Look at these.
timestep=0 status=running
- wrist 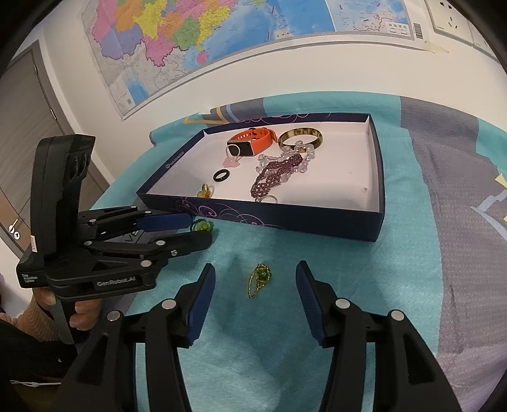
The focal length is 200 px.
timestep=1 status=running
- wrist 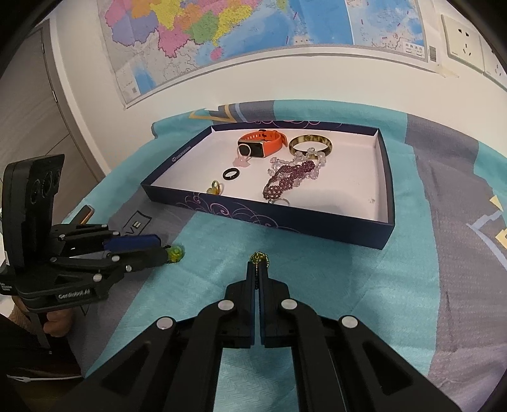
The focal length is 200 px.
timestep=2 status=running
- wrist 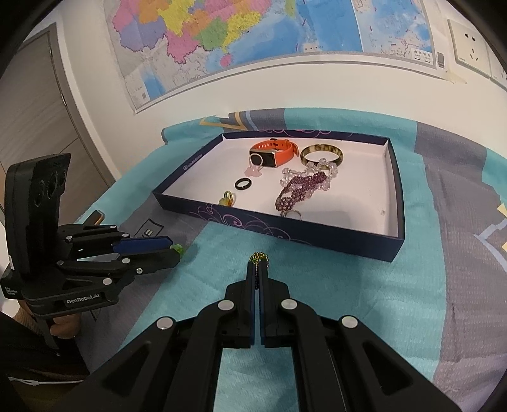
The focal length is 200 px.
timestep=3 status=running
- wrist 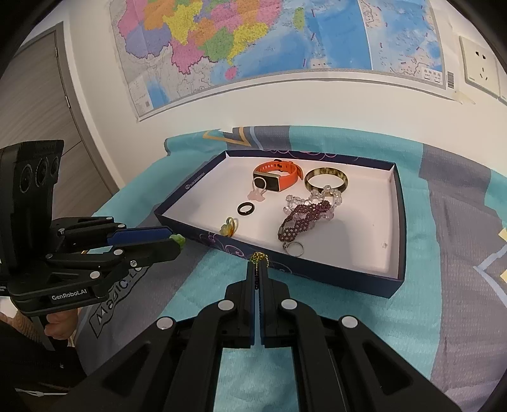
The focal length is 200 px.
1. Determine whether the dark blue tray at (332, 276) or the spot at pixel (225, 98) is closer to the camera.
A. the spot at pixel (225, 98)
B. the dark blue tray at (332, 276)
B
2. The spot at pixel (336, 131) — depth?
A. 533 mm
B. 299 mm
B
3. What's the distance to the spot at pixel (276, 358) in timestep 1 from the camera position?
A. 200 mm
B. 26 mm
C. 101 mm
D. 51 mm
C
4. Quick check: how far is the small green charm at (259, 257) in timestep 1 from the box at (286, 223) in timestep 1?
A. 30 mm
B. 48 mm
B
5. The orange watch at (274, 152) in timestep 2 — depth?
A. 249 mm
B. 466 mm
A
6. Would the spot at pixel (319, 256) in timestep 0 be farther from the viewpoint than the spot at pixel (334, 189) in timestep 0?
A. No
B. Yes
A
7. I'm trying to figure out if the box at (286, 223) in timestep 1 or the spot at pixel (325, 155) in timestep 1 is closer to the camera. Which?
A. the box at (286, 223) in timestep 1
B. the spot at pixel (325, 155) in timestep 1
A
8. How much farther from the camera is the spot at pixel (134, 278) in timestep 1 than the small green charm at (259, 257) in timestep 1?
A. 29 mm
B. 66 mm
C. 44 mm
C
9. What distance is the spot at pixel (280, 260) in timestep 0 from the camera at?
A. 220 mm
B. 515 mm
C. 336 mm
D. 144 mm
D
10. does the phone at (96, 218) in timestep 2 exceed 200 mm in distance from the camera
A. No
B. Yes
B
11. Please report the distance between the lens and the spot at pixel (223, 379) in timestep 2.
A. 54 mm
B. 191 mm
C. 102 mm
C
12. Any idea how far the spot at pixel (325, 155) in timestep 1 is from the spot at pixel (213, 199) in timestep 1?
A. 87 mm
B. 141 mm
B
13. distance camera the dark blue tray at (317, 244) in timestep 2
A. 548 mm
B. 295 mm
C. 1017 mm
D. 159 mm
D
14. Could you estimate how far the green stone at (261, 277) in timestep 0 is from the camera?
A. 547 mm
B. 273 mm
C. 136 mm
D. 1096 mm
C
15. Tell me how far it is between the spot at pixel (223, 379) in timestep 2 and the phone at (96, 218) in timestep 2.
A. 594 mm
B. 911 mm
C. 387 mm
C
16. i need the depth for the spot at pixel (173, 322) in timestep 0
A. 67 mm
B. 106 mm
A
